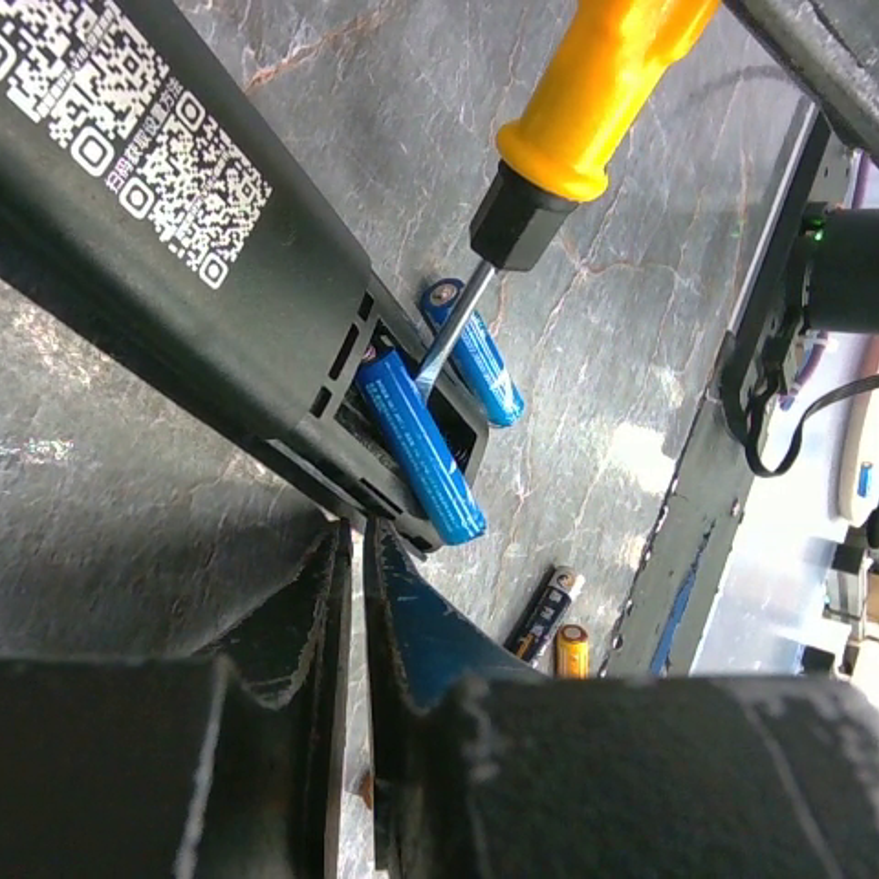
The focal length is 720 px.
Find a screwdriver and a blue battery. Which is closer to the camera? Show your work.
Screwdriver: pixel (618, 46), depth ≈ 9.5 cm
Blue battery: pixel (414, 440), depth ≈ 14.4 cm
Compare the depths: 9.5 < 14.4
Closer: screwdriver
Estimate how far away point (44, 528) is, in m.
0.10
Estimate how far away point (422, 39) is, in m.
0.14
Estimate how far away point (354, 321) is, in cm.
12.7
